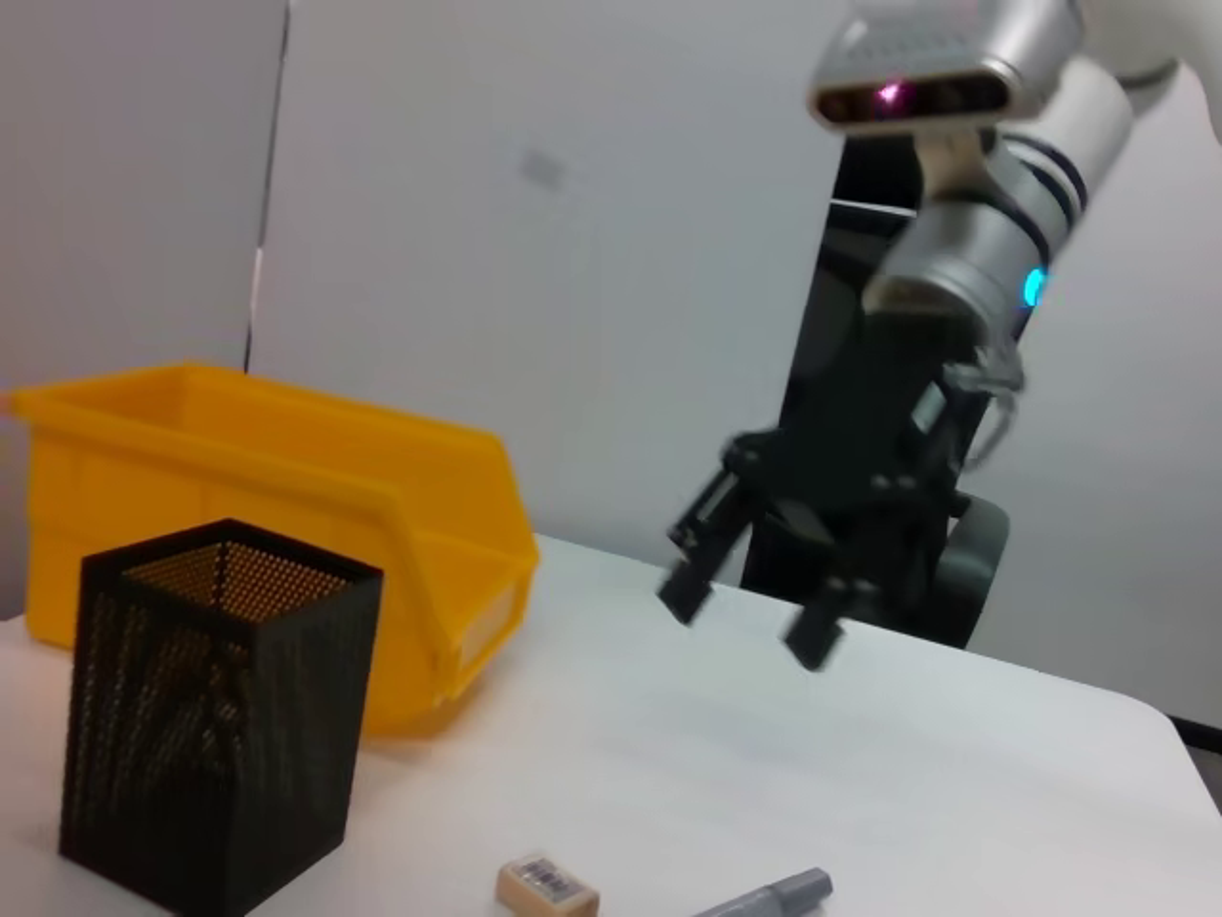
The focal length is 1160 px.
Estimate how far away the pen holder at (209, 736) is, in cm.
38.5
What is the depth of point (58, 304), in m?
0.658
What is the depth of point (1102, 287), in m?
2.202
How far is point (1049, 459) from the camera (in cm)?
230.3
